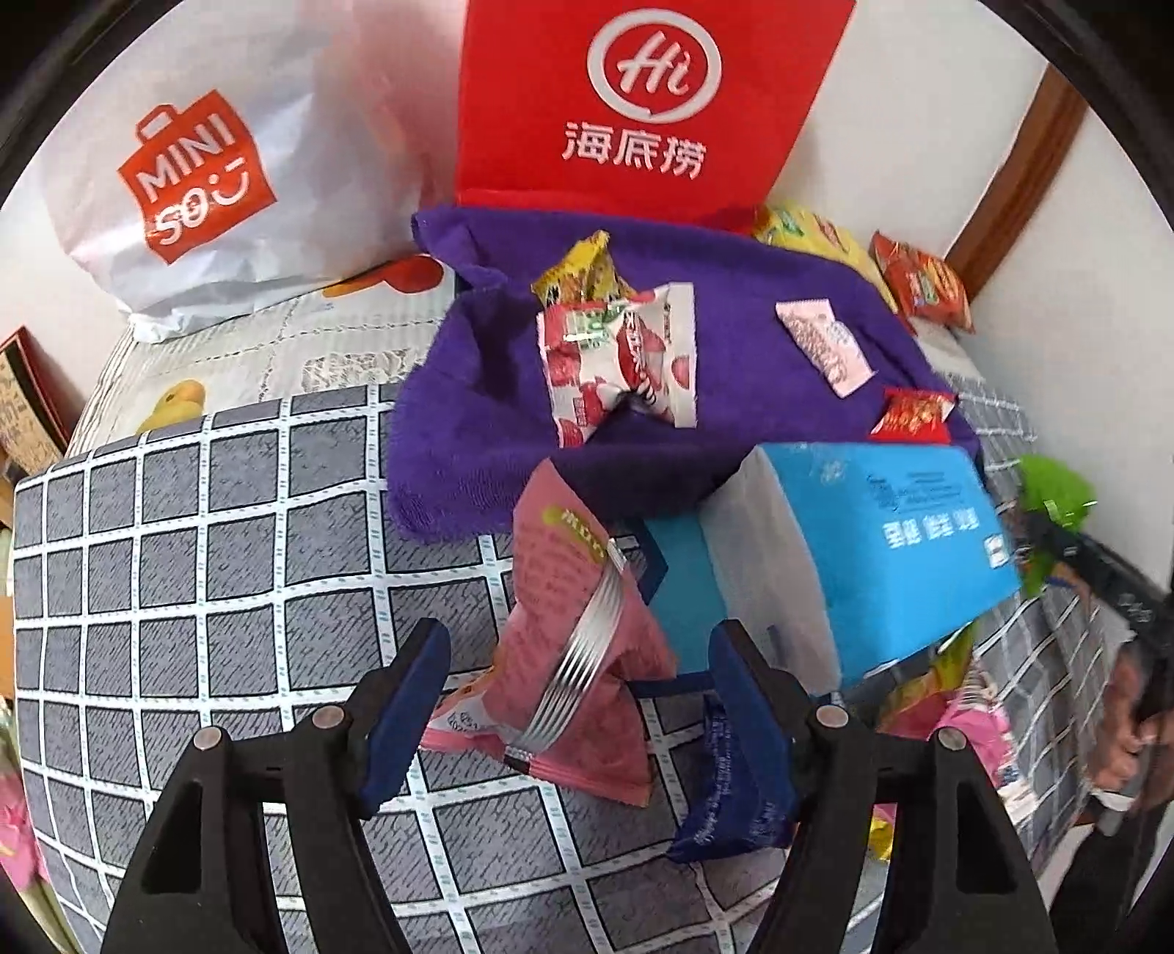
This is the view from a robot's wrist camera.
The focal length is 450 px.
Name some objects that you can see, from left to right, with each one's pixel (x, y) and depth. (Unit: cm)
1. purple towel: [470, 425], 14.6 cm
2. pink snack bag: [560, 557], 11.7 cm
3. silver fork: [584, 654], 10.6 cm
4. yellow snack packet: [587, 273], 17.7 cm
5. red and white snack bag: [639, 350], 17.8 cm
6. dark blue snack packet: [731, 817], 11.7 cm
7. yellow snack packet: [790, 226], 30.8 cm
8. red and white snack bag: [828, 343], 25.6 cm
9. small red snack packet: [910, 415], 22.6 cm
10. small red snack packet: [922, 285], 37.6 cm

